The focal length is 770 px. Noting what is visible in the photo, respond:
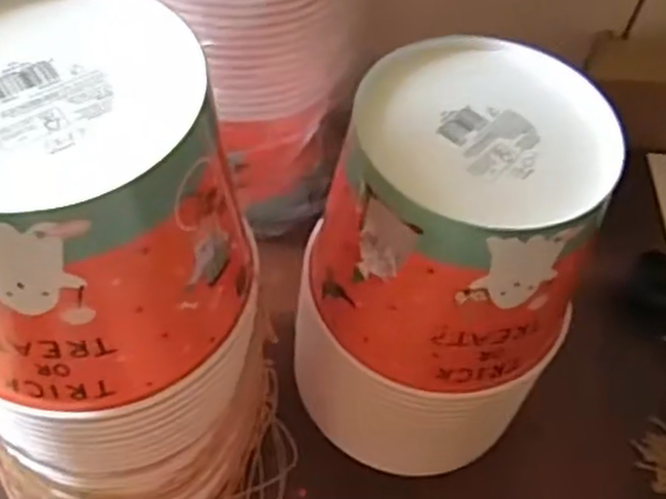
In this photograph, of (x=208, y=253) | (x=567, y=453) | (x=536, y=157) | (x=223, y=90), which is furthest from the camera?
(x=567, y=453)

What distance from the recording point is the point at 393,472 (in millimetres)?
528

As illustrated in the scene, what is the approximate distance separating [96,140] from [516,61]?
0.229 m

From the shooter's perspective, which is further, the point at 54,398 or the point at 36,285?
the point at 54,398

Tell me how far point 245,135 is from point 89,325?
0.251m

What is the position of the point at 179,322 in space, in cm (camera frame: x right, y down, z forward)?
(-6.8, 3.2, 34.1)

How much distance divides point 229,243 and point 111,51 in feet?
0.322

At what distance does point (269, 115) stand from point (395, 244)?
20.1cm

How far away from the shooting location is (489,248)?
0.347 metres

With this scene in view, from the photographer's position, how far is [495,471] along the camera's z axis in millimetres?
538

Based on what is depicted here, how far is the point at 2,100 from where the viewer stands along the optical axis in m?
0.302

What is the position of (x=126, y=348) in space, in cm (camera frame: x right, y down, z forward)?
(-9.0, 4.3, 33.2)

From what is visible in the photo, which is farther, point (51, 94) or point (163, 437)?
point (163, 437)

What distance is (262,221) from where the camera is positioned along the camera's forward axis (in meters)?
0.613

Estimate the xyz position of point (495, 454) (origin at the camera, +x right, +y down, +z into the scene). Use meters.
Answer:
(0.114, 0.144, 0.543)

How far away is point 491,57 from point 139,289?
0.225 meters

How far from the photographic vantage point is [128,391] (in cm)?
35.4

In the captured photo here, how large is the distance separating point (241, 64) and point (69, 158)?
0.735ft

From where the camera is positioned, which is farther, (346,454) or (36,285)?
(346,454)

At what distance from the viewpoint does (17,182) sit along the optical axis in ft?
0.901

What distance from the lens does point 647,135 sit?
0.749 metres

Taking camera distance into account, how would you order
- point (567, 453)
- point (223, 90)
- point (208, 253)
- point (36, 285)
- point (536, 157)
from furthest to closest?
point (567, 453) → point (223, 90) → point (536, 157) → point (208, 253) → point (36, 285)

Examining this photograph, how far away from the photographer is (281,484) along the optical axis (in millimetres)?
520
